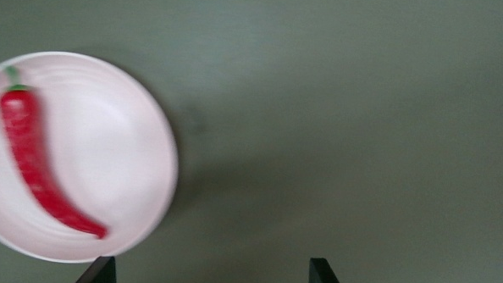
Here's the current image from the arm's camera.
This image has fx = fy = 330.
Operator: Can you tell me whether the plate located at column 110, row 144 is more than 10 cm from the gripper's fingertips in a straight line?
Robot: Yes.
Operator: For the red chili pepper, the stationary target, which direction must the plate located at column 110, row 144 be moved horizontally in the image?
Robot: Left.
